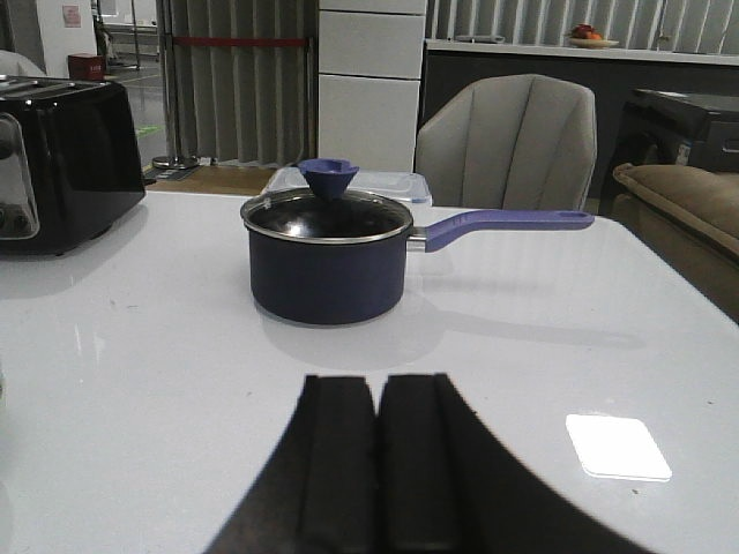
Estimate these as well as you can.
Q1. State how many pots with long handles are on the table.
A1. one

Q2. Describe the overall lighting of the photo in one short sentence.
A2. The scene is evenly lit by bright indoor light.

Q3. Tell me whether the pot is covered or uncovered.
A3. covered with a lid

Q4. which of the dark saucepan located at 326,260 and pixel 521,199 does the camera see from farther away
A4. Pixel 521,199.

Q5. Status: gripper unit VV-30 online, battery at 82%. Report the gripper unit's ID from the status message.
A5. VV-30

